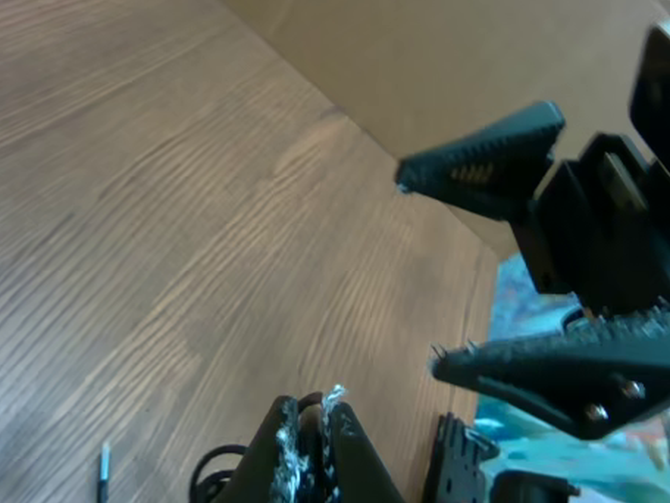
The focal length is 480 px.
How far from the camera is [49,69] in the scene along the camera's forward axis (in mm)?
529

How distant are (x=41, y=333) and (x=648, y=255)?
1.409ft

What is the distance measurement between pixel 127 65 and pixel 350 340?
17.81 inches

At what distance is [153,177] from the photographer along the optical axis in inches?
21.39

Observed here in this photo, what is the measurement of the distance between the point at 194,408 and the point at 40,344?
143mm

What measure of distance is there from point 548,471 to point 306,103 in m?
1.154

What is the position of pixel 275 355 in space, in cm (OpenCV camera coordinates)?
(-6.6, 11.3, 52.0)

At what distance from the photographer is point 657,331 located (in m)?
0.153

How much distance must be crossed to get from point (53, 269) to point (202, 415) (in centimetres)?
19.1

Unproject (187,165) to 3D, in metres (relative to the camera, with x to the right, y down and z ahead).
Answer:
(-0.182, -0.105, 0.581)

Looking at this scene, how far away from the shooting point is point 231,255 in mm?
554

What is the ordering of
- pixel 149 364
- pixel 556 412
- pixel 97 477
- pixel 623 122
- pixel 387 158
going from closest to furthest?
1. pixel 556 412
2. pixel 97 477
3. pixel 149 364
4. pixel 623 122
5. pixel 387 158

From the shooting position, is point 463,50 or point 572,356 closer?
point 572,356

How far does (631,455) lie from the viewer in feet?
3.761

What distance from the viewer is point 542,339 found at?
16.1cm

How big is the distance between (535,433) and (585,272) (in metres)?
1.169

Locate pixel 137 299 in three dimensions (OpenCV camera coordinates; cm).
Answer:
(-19.3, 4.7, 46.0)

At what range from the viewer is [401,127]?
83.2 cm

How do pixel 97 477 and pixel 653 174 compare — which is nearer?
pixel 653 174

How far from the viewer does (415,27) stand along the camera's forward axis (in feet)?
2.395

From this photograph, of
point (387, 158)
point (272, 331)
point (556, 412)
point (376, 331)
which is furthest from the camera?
point (387, 158)

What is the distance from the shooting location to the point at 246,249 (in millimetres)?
569

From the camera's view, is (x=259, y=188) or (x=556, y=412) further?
(x=259, y=188)
